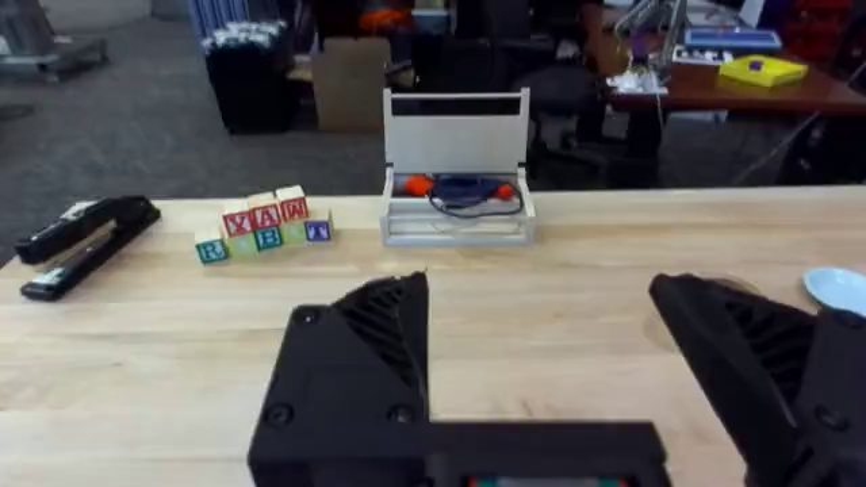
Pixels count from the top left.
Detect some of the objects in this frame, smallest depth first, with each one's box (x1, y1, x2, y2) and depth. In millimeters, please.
- brown wooden desk: [0, 187, 866, 487], 447 mm
- white plate: [802, 268, 866, 317], 516 mm
- wooden letter block: [222, 202, 253, 237], 564 mm
- wooden letter block: [195, 229, 230, 265], 566 mm
- black stapler: [15, 196, 161, 302], 569 mm
- wooden letter block: [248, 192, 281, 230], 571 mm
- wooden letter block: [276, 185, 309, 222], 583 mm
- wooden letter block: [225, 233, 258, 257], 583 mm
- wooden letter block: [254, 227, 283, 250], 592 mm
- wooden letter block: [304, 210, 333, 242], 602 mm
- wooden letter block: [280, 221, 307, 245], 605 mm
- white box: [380, 89, 536, 246], 642 mm
- yellow box: [720, 55, 808, 88], 1425 mm
- brown wooden desk: [582, 4, 866, 115], 1432 mm
- black office chair: [483, 0, 605, 179], 2093 mm
- cardboard box: [313, 38, 390, 131], 3072 mm
- black trash bin: [206, 28, 298, 134], 3090 mm

